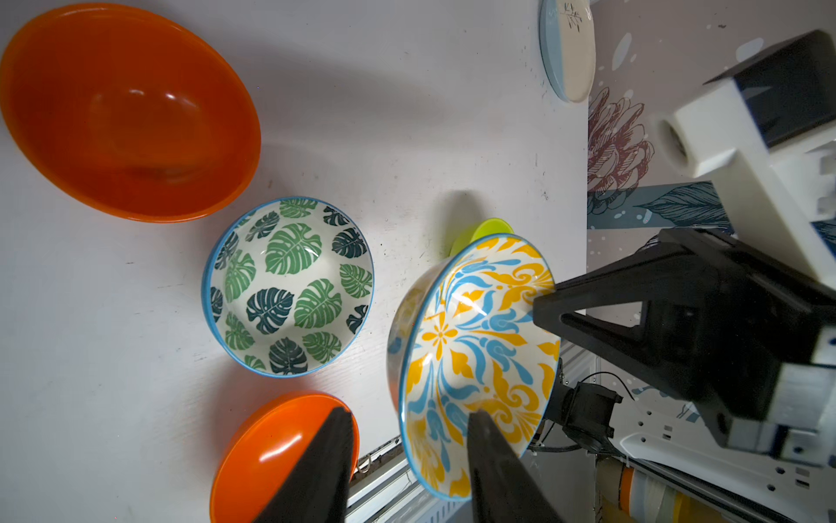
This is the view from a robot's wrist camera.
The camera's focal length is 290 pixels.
[request] What's the approach distance from the fingertips to the leaf bowl at 288,275 (millimeters)? Just the number.
[reply] 154
[request] hand lined up w/ the floral yellow-flower bowl at 471,356 to within 40 millimetres? (Y/N)
[reply] N.
[request] How far do the fingertips need to slide left or right to match up with the leaf bowl at 288,275 (millimeters)? Just the number. Use signs: + is left.
[reply] 106
[request] distance from camera to the floral yellow-flower bowl at 471,356 (millimeters)? Just the number.
[reply] 191
